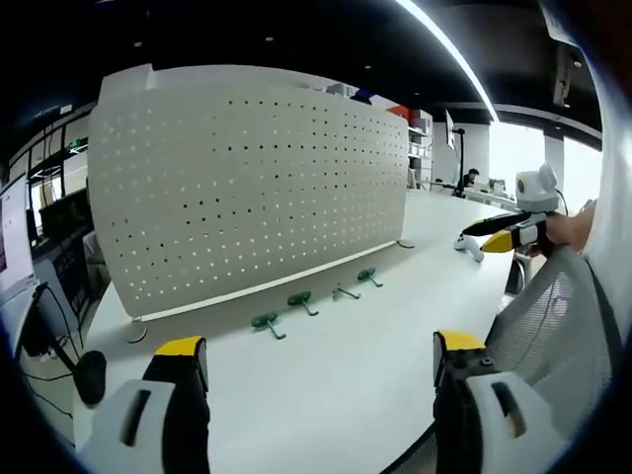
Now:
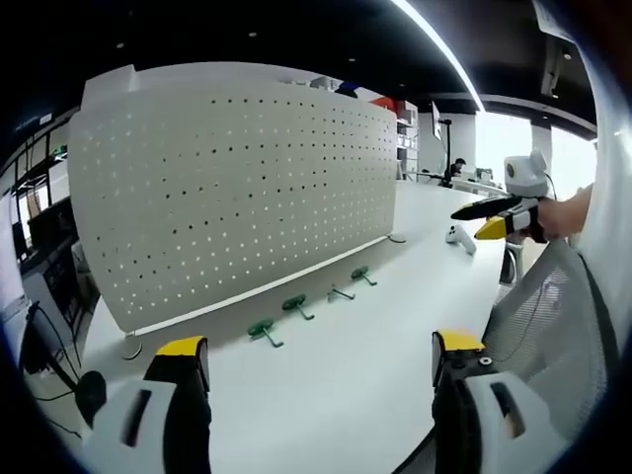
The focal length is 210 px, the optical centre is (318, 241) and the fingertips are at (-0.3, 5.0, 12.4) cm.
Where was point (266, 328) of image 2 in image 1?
[270, 321]
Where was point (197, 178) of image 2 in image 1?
[210, 174]
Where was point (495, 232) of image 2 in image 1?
[501, 245]
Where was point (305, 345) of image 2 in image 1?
[309, 340]
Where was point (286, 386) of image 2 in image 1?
[286, 378]
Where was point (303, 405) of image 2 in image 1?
[301, 397]
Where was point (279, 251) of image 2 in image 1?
[288, 248]
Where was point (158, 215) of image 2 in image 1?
[172, 207]
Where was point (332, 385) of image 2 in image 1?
[331, 380]
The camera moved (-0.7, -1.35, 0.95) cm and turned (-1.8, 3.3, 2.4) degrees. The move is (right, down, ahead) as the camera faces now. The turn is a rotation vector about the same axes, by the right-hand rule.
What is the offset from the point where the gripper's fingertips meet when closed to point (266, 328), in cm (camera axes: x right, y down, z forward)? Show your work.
Same point in image 1: (270, 321)
Lens distortion: too large to triangulate
Estimated depth ≈ 28.8 cm
Right of the camera ≈ -7.8 cm
Down from the camera ≈ 13.1 cm
From the fingertips = (right, down, depth) − fingertips = (-7.8, 13.1, 28.8) − (-0.3, 5.0, 12.4) = (-7.5, 8.1, 16.4) cm
If I closed now, would that point be between the fingertips? no
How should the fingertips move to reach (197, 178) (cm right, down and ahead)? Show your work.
Same point in image 1: (210, 174)
Lens distortion: too large to triangulate
Estimated depth ≈ 25.2 cm
Right of the camera ≈ -17.3 cm
Down from the camera ≈ -9.0 cm
From the fingertips = (right, down, depth) − fingertips = (-17.3, -9.0, 25.2) − (-0.3, 5.0, 12.4) = (-17.0, -14.0, 12.8) cm
If I closed now, would that point be between the fingertips? no
